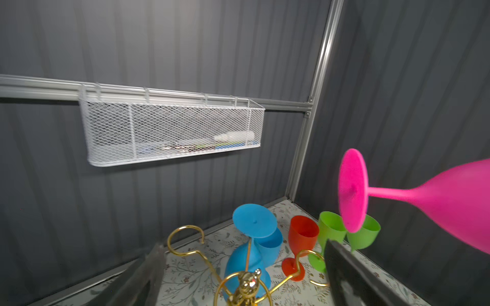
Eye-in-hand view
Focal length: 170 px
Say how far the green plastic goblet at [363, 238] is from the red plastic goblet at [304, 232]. 0.184 metres.
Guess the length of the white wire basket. 0.388 metres.
